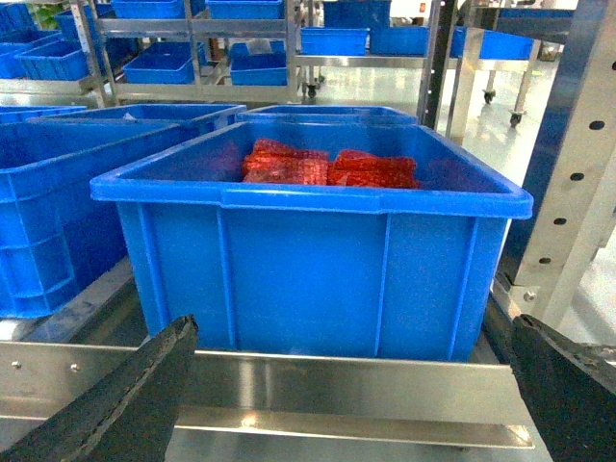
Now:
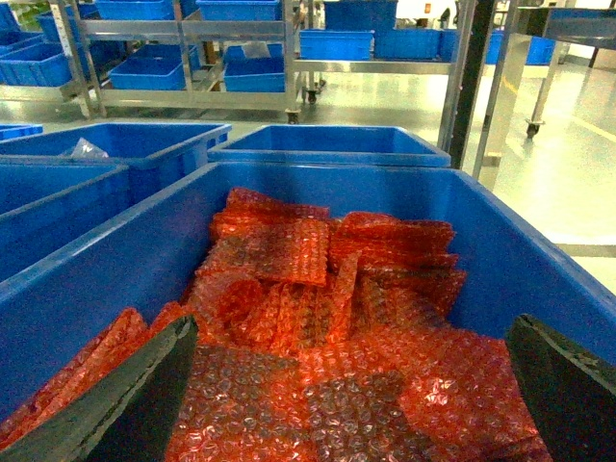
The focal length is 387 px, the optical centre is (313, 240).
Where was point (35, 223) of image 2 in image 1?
[133, 149]
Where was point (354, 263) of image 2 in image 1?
[345, 179]
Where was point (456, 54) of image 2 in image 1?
[428, 43]
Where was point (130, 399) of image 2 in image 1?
on the gripper
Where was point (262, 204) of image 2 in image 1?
[279, 149]
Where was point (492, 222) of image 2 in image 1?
[434, 147]
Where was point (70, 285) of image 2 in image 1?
[180, 164]
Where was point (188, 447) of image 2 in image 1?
hidden
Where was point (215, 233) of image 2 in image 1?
[246, 169]
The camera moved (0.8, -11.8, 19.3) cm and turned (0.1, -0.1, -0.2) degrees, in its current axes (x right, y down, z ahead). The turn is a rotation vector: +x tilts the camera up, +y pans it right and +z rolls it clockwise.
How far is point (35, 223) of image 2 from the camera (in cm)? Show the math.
In image 1: (133, 149)
Lens distortion: small
Corrected for the turn = (133, 149) rotated by (-0.1, 0.1, 0.2) degrees = (134, 149)
Parallax in x = 134 - 35 = 99 px
Pixels from centre = 134 - 313 = -179 px
Depth = (focal length × move right - pixels from centre × move ahead) / parallax = (387 × 0.8 - (-179) × 19.3) / 99 = (309.6 - (-3454.7)) / 99 = 3764.3 / 99 = 38.0 cm
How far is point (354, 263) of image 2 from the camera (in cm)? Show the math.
In image 1: (345, 179)
Lens distortion: small
Corrected for the turn = (345, 179) rotated by (-0.1, 0.1, 0.2) degrees = (346, 180)
Parallax in y = 180 - 263 = -83 px
Pixels from centre = 180 - 240 = -60 px
Depth = (focal length × move down - pixels from centre × move ahead) / parallax = (387 × (-11.8) - (-60) × 19.3) / (-83) = (-4566.6 - (-1158)) / (-83) = -3408.6 / (-83) = 41.1 cm
